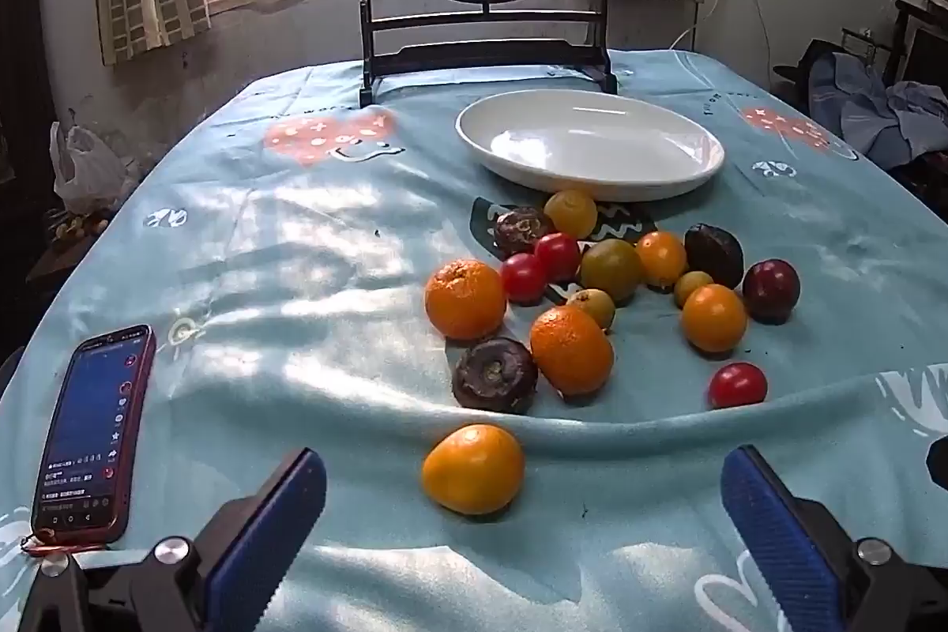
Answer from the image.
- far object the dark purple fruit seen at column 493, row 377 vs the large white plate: large white plate
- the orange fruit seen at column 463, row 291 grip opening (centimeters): 4.4
